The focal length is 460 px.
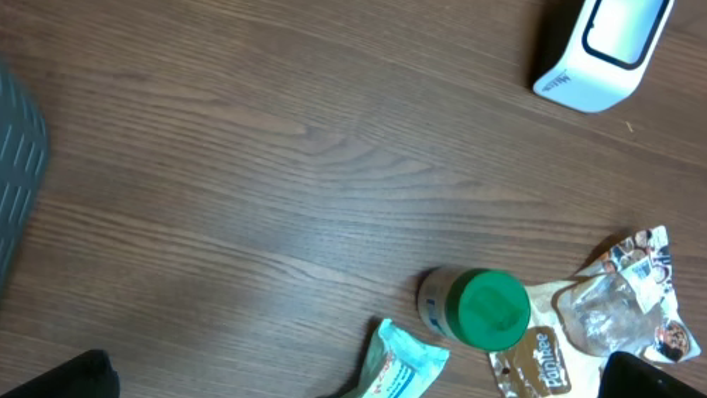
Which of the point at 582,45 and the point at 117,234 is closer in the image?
the point at 117,234

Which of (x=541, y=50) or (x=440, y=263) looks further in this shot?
(x=541, y=50)

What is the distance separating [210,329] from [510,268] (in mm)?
298

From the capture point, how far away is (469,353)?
1.474 ft

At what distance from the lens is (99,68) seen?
0.392 metres

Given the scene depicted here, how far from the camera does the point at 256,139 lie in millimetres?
419

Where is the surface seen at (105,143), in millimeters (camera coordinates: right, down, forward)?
(-212, -48, 386)

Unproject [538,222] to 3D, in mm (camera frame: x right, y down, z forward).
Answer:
(194, 25, 485)

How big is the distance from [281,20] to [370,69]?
97 millimetres

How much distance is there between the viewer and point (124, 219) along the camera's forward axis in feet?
1.256

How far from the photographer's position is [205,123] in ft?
1.342

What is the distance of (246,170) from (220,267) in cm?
9.0

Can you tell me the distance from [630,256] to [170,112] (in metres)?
0.471

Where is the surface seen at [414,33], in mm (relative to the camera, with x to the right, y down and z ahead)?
(61, -168, 473)

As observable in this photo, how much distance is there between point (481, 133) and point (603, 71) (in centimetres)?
12.6

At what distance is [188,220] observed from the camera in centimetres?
39.6

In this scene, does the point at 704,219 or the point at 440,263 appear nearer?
the point at 440,263

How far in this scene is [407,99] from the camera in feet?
1.518

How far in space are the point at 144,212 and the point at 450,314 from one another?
27.1 centimetres

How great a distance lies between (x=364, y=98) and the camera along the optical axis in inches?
17.76

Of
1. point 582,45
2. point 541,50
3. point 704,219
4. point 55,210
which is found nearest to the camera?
point 55,210

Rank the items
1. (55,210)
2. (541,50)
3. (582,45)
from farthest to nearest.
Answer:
(541,50) → (582,45) → (55,210)

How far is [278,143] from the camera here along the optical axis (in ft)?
1.391
